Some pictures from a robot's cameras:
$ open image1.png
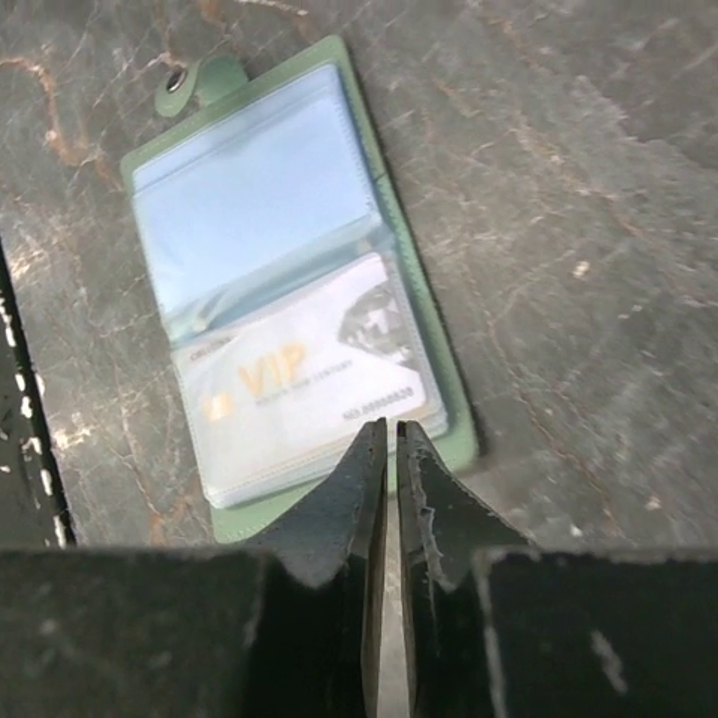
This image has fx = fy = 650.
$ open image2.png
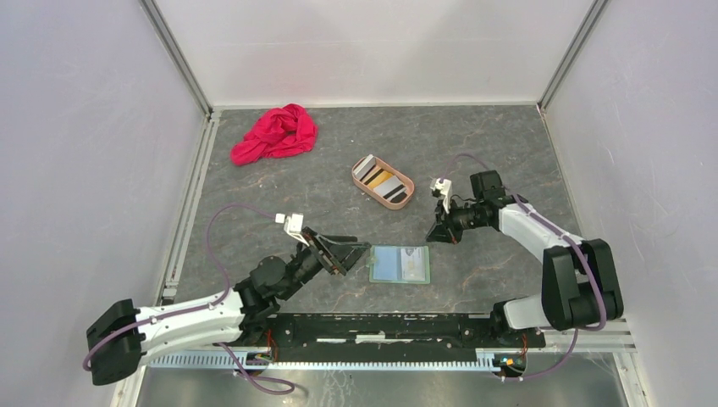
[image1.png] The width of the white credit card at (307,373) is 5.4cm.
